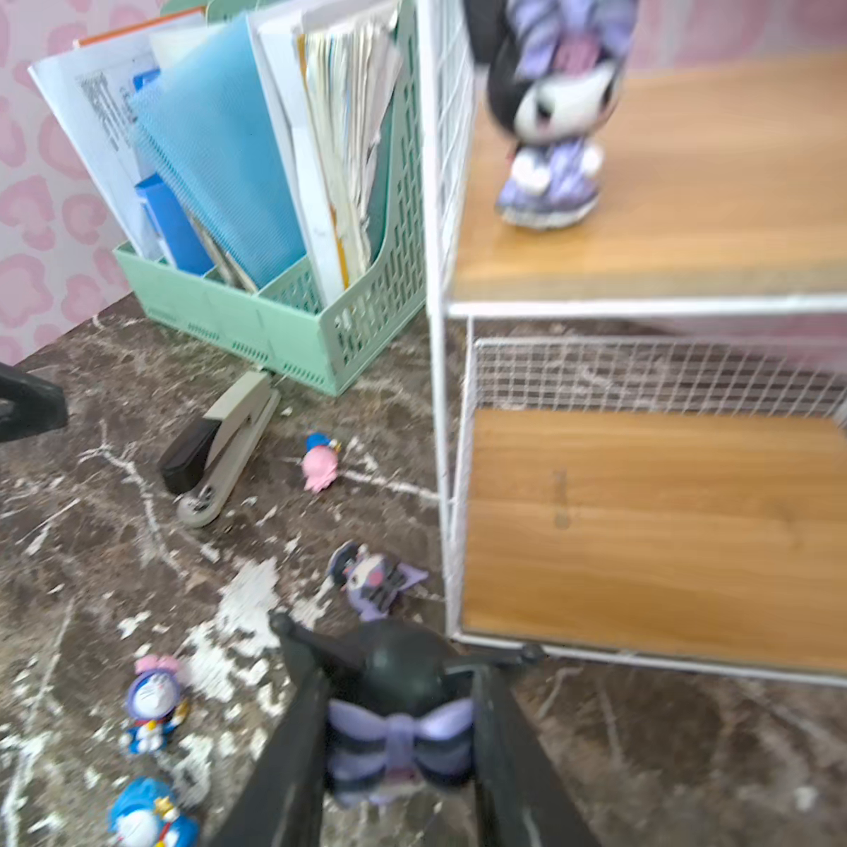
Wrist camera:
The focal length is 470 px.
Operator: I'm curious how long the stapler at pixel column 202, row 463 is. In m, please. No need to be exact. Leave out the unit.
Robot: 0.14
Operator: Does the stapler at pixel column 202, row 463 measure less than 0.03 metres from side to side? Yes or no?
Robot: No
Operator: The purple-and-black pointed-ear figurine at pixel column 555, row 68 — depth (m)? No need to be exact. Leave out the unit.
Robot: 0.12
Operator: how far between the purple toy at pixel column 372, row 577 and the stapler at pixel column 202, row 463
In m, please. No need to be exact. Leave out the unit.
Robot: 0.17
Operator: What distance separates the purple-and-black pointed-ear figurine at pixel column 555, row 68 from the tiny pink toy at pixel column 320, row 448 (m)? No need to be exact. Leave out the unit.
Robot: 0.32
